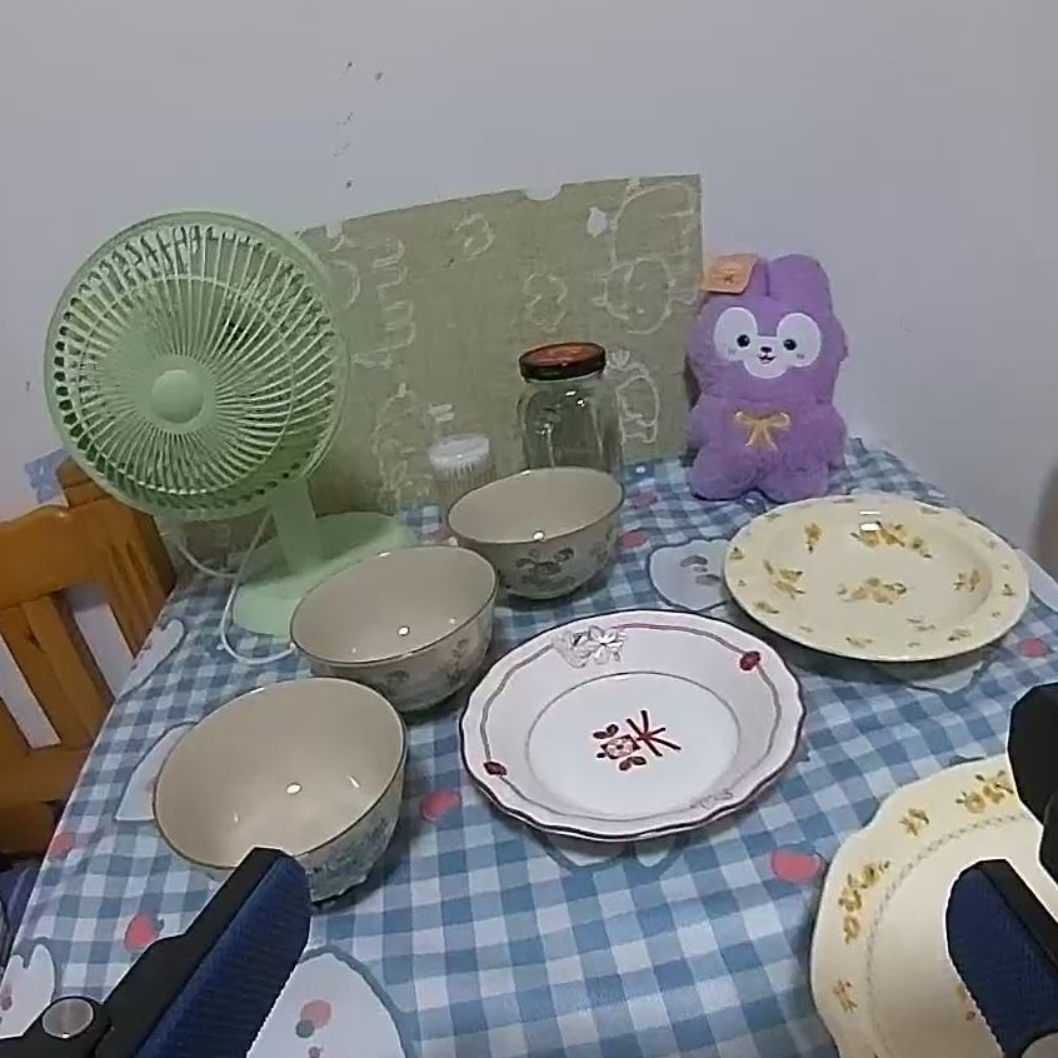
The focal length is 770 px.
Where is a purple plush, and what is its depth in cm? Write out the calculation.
Location: (767, 382)
Opposite edges: (691, 376), (838, 378)
Span in the image = sqrt((838 - 691)**2 + (378 - 376)**2) = 147 px
Real span ~ 12.6 cm
Depth = focal length * real span / span in the image = 770 * 12.6 / 147 = 66.0 cm
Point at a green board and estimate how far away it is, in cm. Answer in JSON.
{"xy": [517, 313], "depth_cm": 63.2}
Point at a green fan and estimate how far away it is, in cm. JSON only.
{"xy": [198, 388], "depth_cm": 39.7}
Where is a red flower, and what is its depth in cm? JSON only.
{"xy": [629, 728], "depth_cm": 42.1}
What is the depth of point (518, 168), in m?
0.561
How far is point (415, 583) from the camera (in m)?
0.482
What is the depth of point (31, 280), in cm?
49.1
